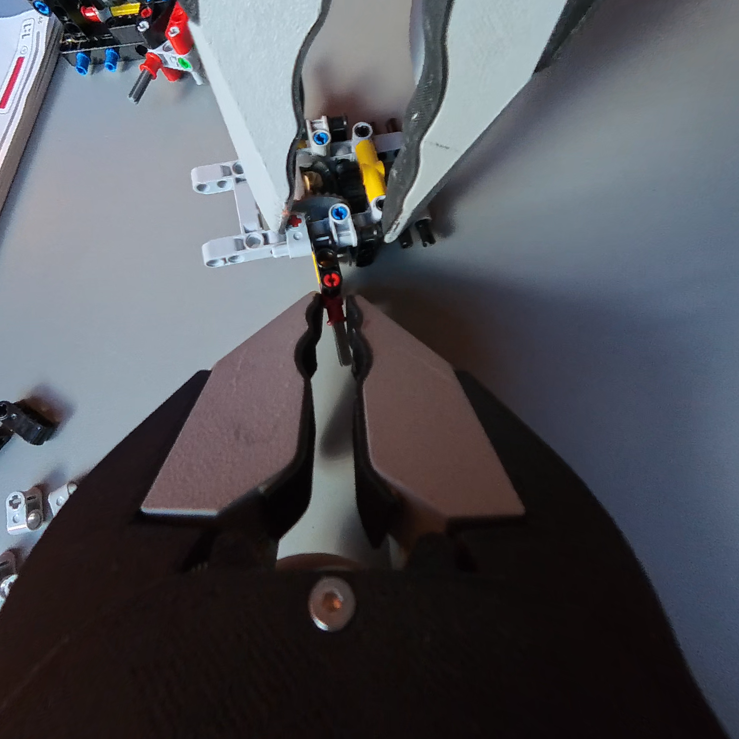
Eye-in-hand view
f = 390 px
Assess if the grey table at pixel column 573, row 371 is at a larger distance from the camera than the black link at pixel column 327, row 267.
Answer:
Yes.
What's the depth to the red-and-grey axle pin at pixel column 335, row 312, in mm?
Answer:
Roughly 133 mm.
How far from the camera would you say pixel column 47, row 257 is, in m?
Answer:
Roughly 0.158 m.
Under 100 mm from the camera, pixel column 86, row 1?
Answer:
No.
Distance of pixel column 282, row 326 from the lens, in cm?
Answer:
Roughly 10.8 cm.
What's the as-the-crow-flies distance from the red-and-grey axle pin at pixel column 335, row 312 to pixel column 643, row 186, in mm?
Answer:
Roughly 133 mm.
